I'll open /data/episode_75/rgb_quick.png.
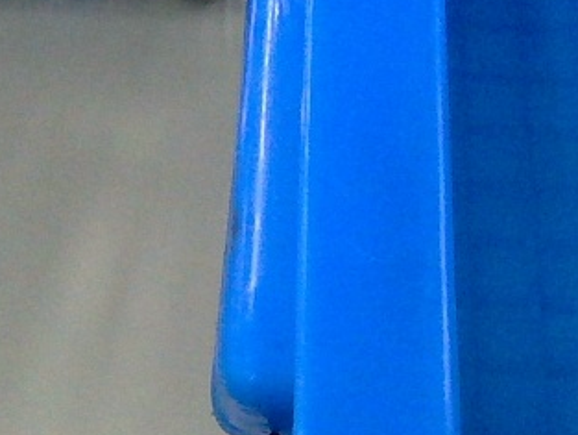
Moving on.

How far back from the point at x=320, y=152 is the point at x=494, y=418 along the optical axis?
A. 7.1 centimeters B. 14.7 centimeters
B.
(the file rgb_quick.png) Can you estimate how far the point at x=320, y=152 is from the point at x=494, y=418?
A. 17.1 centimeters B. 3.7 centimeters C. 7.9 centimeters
A.
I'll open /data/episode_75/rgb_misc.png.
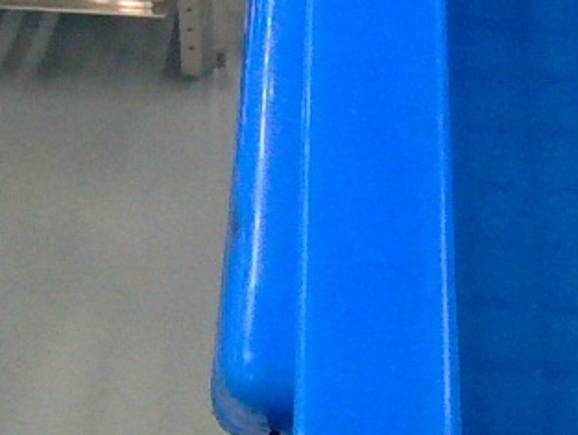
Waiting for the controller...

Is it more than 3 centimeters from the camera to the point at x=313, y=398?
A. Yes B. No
A.
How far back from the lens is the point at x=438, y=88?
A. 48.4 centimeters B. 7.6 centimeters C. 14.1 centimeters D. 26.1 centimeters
B.
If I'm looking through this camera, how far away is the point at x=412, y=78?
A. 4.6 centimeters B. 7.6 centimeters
B.
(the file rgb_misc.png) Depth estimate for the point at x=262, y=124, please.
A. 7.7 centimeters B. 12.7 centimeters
A.
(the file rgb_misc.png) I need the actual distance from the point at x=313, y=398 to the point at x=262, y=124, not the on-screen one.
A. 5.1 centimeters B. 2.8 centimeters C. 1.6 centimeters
B.
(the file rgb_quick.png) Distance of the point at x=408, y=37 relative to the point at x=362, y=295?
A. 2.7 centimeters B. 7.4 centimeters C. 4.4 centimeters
A.
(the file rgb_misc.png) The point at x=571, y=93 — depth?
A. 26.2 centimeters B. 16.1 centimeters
A.
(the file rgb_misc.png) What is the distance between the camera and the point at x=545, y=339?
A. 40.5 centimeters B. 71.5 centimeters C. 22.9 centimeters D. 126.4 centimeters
C.
